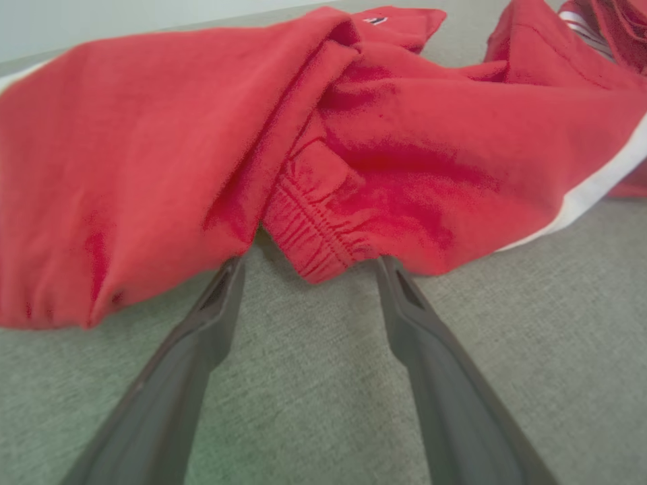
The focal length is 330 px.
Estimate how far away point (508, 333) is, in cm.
12.4
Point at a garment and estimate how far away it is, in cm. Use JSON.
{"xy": [109, 162], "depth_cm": 10.2}
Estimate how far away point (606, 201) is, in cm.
16.4
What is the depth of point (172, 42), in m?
0.11
